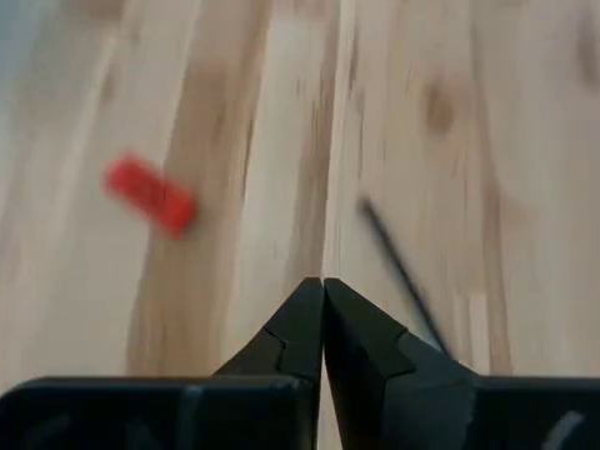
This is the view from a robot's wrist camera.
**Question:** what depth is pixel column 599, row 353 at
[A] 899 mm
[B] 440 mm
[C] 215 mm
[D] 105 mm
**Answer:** C

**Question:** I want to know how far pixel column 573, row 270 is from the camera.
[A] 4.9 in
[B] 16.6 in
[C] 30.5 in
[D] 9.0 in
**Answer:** D

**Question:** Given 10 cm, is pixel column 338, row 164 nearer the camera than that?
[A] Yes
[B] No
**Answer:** B

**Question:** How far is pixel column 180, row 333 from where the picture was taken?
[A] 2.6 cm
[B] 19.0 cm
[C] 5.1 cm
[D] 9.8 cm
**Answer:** B

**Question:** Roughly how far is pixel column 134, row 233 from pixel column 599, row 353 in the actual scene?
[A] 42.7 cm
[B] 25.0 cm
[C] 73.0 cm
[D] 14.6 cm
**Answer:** B

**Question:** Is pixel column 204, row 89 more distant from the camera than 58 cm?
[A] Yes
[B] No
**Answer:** B

